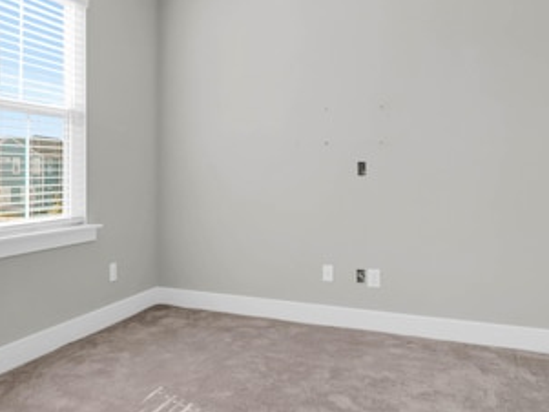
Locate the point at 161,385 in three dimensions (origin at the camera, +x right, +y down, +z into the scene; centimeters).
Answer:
(-59, 92, 287)

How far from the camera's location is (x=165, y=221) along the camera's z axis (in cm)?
452

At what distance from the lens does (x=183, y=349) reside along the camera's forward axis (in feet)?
11.3

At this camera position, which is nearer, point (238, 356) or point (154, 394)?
point (154, 394)

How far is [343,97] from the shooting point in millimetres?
4046

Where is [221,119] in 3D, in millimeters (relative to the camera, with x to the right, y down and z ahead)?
(-424, -677, 4340)

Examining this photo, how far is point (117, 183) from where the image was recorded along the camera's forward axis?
155 inches

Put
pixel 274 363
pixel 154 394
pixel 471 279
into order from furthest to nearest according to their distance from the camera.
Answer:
pixel 471 279, pixel 274 363, pixel 154 394

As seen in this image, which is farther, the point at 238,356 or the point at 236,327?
the point at 236,327

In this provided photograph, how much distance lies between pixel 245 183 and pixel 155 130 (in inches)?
33.9

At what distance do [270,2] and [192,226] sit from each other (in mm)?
1813

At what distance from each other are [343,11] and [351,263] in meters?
1.75

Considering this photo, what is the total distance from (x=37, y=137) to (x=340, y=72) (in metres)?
2.12

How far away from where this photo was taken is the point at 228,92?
4.31 metres

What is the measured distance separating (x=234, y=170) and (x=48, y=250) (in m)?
1.63

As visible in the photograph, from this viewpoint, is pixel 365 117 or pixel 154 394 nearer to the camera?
pixel 154 394

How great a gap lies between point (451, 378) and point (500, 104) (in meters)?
1.69

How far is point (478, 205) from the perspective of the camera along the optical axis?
384cm

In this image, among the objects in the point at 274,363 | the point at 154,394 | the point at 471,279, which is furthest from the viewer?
the point at 471,279

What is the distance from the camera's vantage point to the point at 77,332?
3.47 meters

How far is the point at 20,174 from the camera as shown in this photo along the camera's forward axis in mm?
3023

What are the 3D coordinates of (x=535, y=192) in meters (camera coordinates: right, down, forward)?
(1.54, -0.09, 3.75)

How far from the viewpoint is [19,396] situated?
8.43 ft
